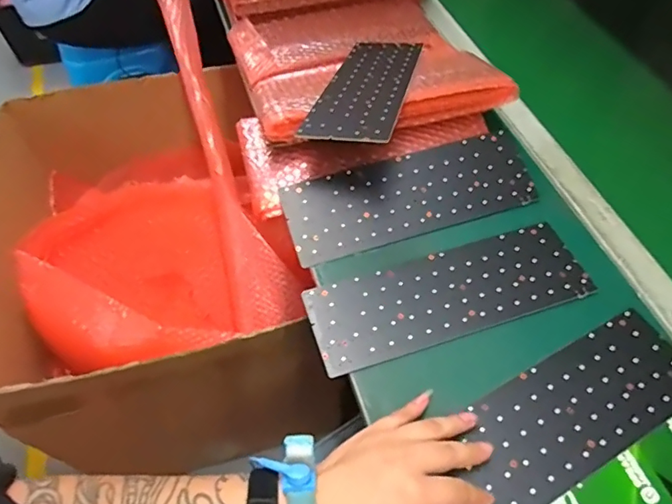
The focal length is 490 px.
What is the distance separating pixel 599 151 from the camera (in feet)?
3.598

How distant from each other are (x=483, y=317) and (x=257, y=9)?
522 mm

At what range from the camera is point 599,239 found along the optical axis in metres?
0.532

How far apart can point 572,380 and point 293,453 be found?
0.259 m

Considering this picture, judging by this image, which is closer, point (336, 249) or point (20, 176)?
point (336, 249)

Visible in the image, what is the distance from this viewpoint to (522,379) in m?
0.443

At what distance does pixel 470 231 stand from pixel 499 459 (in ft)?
0.767

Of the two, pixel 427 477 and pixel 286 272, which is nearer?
pixel 427 477

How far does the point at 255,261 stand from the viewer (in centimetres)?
76.4

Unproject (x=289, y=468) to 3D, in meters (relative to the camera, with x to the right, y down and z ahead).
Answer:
(-0.033, 0.153, 0.348)

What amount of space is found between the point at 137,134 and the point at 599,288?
920 millimetres

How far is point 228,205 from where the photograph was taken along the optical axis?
33.46 inches

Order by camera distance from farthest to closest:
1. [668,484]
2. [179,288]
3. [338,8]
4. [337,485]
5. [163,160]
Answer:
[163,160] > [179,288] > [338,8] > [668,484] > [337,485]

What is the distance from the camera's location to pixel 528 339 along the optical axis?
464mm

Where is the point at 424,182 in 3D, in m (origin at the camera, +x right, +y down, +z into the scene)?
(0.099, -0.078, 0.552)

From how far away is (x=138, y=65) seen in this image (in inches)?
49.35

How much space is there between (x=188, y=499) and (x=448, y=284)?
11.83 inches

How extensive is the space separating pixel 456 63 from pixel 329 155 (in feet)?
0.686

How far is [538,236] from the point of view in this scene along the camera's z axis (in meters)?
0.531

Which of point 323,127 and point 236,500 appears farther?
point 323,127

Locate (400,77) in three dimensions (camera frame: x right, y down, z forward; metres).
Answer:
(0.076, -0.204, 0.576)

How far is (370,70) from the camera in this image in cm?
60.1

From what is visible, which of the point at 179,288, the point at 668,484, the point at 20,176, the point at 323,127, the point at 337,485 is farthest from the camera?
the point at 20,176
